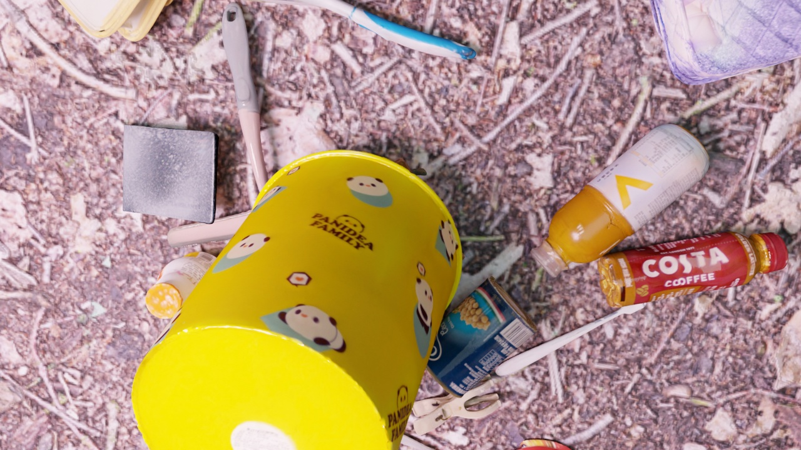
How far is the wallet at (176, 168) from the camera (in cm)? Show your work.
Opposite edges: (169, 128), (169, 218)
True size ~ 9.6 cm
Size in pixels = 218 - 128 = 90 px
Focal length ~ 570 px
Distance from the camera = focal length * true size / size in pixels = 570 * 9.6 / 90 = 60.8 cm
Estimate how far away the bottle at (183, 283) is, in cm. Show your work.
Opposite edges: (201, 251), (155, 316)
True size ~ 8.4 cm
Size in pixels = sqrt((201 - 155)**2 + (316 - 251)**2) = 80 px
Distance from the camera = focal length * true size / size in pixels = 570 * 8.4 / 80 = 59.9 cm
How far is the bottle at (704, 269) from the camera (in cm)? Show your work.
Opposite edges: (600, 282), (787, 249)
True size ~ 19.6 cm
Size in pixels = sqrt((787 - 600)**2 + (282 - 249)**2) = 190 px
Distance from the camera = focal length * true size / size in pixels = 570 * 19.6 / 190 = 58.8 cm
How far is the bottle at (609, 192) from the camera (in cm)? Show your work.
Opposite edges: (541, 266), (696, 138)
True size ~ 20.4 cm
Size in pixels = sqrt((696 - 541)**2 + (266 - 138)**2) = 201 px
Distance from the camera = focal length * true size / size in pixels = 570 * 20.4 / 201 = 57.9 cm
